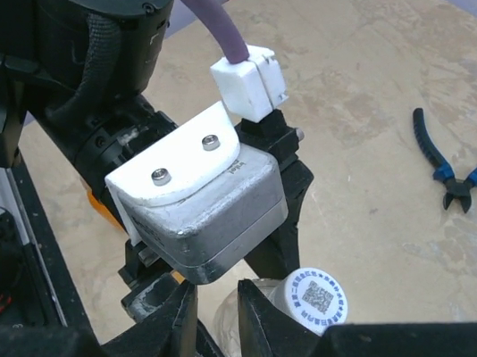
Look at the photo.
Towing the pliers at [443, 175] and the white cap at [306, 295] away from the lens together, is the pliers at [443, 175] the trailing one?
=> no
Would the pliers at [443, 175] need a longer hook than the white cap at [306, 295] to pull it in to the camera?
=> yes
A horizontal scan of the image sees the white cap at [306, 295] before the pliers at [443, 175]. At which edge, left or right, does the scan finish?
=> right
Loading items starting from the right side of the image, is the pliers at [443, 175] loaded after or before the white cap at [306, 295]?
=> before
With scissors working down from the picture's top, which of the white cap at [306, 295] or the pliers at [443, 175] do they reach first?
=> the pliers
